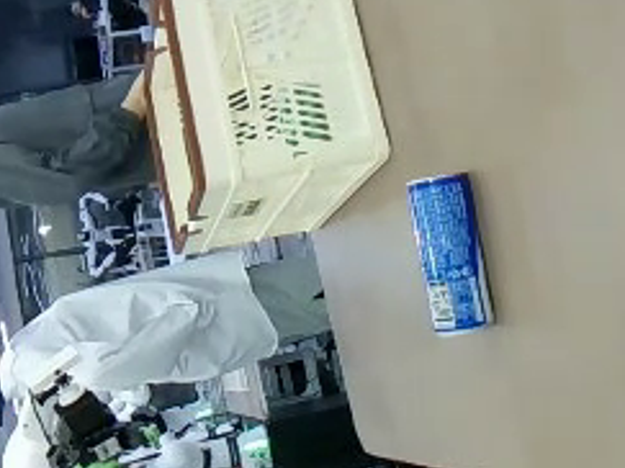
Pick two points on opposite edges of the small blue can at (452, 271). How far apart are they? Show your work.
Actual span ~ 13.6 cm
Edges: (437, 176), (463, 333)
Apparent span = sqrt((463 - 437)**2 + (333 - 176)**2) = 159 px
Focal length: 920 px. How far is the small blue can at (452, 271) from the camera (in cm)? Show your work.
Depth = focal length * actual span / apparent span = 920 * 13.6 / 159 = 78.7 cm
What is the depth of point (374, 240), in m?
1.055
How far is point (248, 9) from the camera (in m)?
0.933
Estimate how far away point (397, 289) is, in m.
1.005
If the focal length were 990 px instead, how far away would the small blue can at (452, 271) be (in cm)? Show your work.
Depth = focal length * actual span / apparent span = 990 * 13.6 / 159 = 84.7 cm
